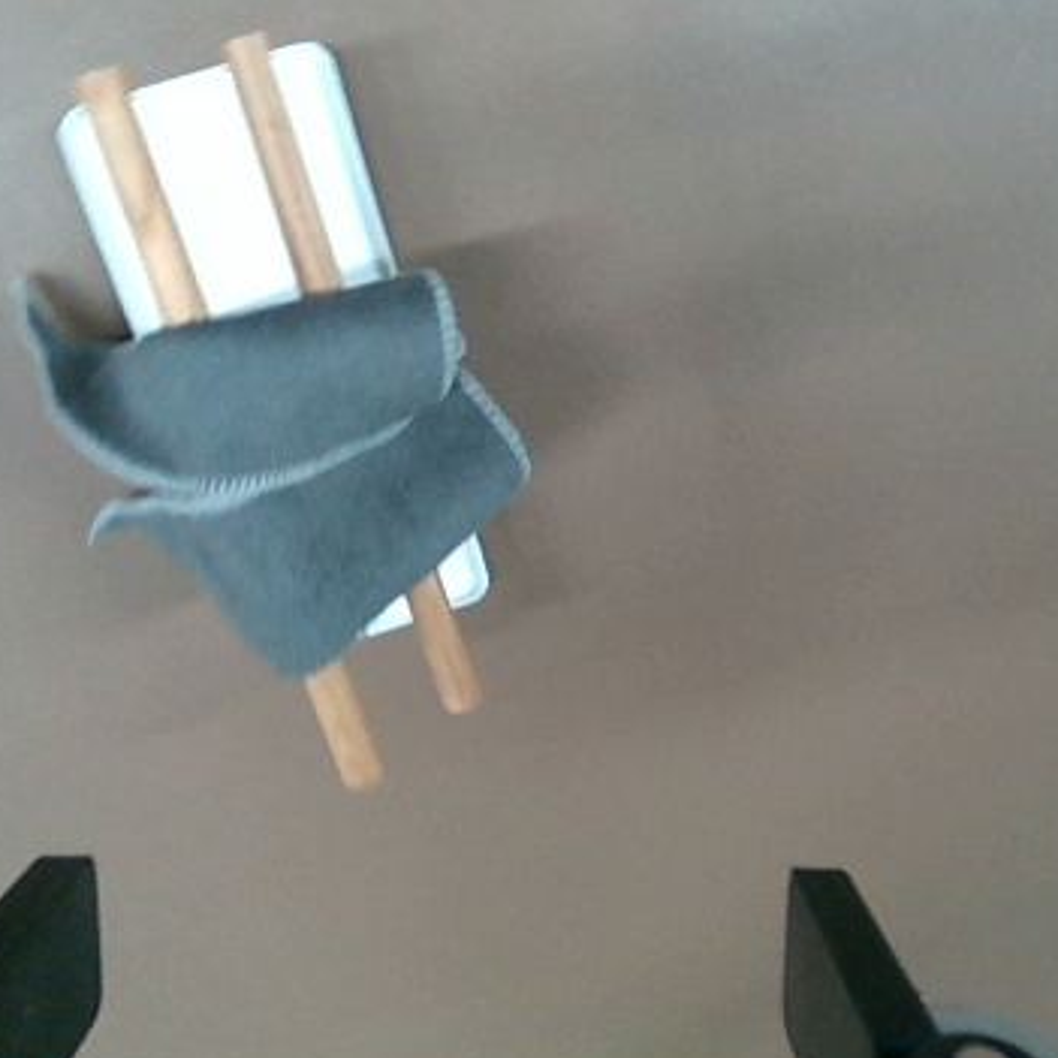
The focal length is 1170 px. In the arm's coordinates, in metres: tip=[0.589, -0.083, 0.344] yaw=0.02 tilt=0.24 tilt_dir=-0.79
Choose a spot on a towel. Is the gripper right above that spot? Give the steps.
Towel: at (311, 444)
Going straight down, the gripper lands at: (373, 505)
Offset right in the image ≈ -0.019 m
Offset up in the image ≈ 0.022 m
Image right, in the arm's axes = (cos(yaw), sin(yaw)) = (cos(0.02), sin(0.02)) = (1.000, 0.020)
Image up, in the arm's axes = (-sin(yaw), cos(yaw)) = (-0.020, 1.000)
Move = offset right * image right + offset up * image up = -0.019 * (1.000, 0.020) + 0.022 * (-0.020, 1.000) = (-0.019, 0.022) m
Target = tip + move = (0.589, -0.083) + (-0.019, 0.022) = (0.570, -0.061) m
Length of the move = sqrt((-0.019)^2 + 0.022^2) = 0.029 m
Lined up (within 0.02 m)? 0.029 >= 0.02, so no
